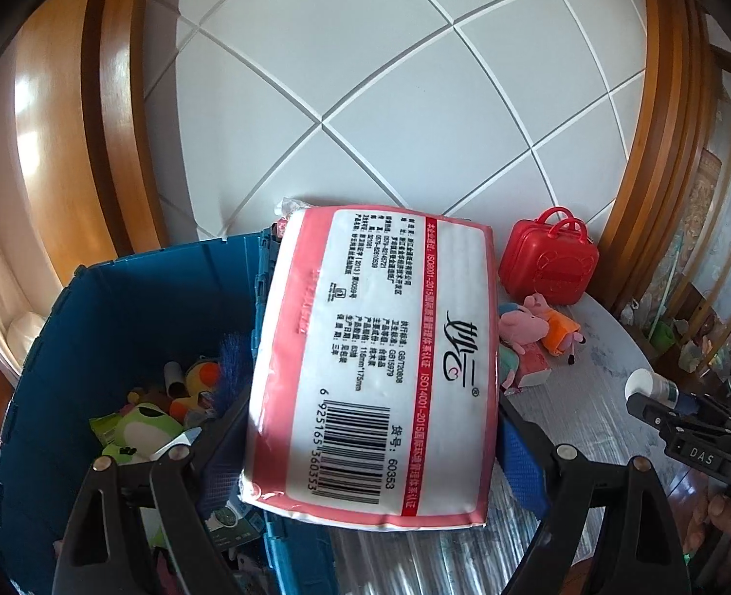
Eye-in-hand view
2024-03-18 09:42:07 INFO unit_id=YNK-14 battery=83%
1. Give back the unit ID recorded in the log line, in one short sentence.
The unit ID is YNK-14.
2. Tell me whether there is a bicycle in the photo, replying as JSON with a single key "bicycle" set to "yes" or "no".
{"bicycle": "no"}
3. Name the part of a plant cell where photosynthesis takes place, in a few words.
The chloroplasts
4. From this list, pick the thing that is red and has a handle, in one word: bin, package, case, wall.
Case
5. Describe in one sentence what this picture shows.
A gripper holds up a pink-and-white package with Chinese text and a barcode, beside a blue bin of toys and in front of a white wall with a diamond pattern.
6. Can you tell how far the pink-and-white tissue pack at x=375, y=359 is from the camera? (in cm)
9.3
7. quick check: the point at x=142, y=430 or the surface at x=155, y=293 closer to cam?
point at x=142, y=430
